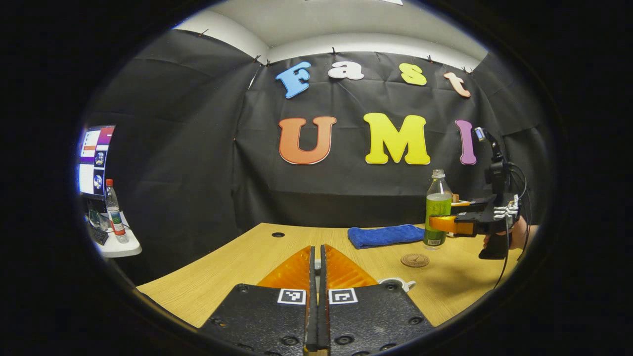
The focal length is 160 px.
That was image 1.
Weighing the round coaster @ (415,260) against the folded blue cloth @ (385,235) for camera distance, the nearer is the round coaster.
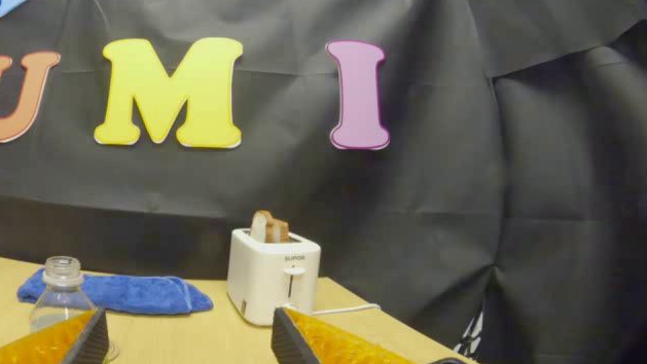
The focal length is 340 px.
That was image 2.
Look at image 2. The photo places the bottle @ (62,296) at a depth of 16.6 cm.
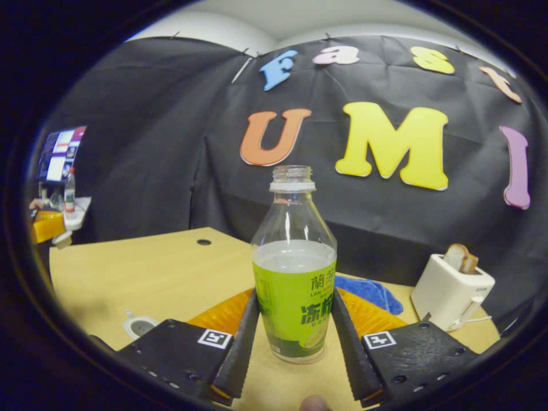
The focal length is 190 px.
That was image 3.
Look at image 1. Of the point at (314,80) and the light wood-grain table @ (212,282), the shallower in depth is the light wood-grain table @ (212,282).
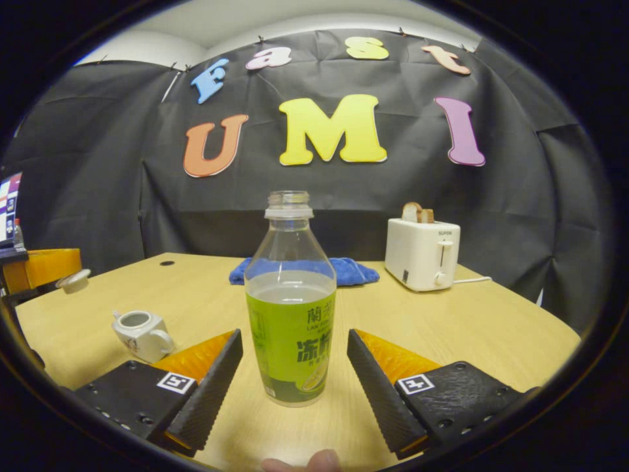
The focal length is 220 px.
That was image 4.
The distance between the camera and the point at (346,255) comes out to 69.4 cm.
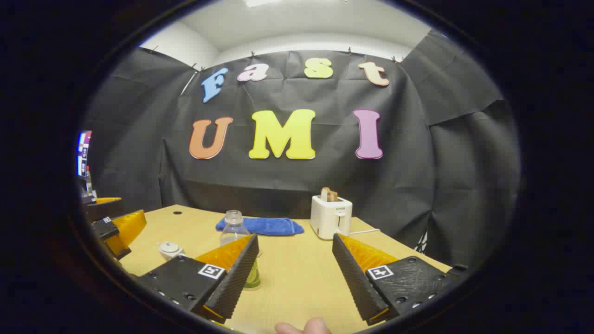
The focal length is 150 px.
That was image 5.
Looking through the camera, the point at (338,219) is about 48.5 cm away.
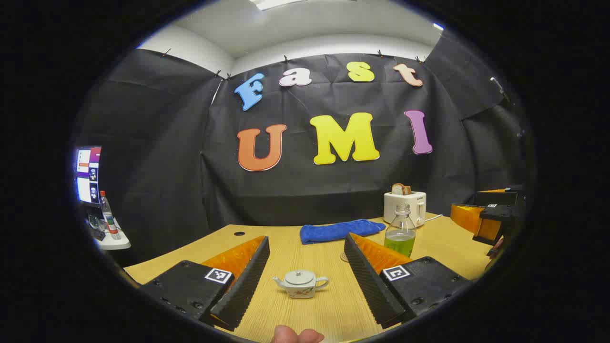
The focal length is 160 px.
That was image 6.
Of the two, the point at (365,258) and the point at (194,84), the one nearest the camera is the point at (365,258).
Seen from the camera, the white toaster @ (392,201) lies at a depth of 58.2 cm.
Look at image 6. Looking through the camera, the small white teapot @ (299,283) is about 19.1 cm away.
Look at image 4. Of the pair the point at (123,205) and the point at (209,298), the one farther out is the point at (123,205).
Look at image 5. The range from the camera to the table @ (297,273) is 29.5 cm.
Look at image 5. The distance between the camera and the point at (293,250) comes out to 42.9 cm.
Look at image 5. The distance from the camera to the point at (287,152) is 77.3 cm.
